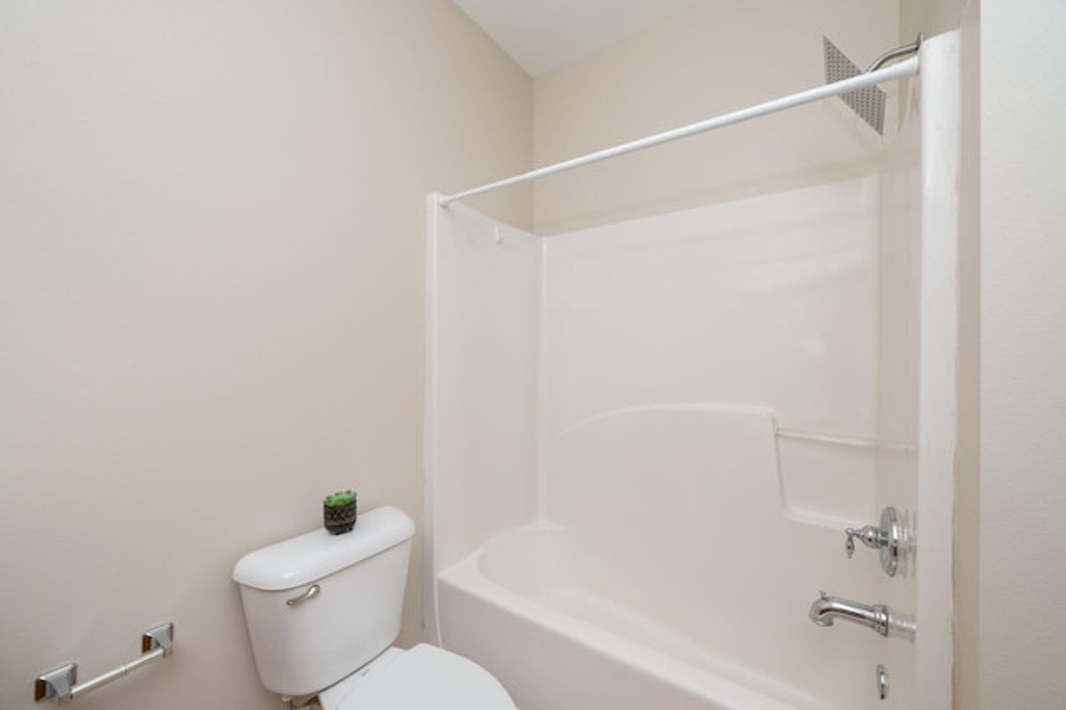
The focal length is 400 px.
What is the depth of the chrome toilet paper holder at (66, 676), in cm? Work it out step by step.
Edges: (33, 697), (173, 637)
Physical size ≈ 26.7 cm
Apparent size = √((173 - 33)² + (697 - 637)²) = 152 px
Distance = focal length · physical size / apparent size = 400 · 26.7 / 152 = 70.3 cm
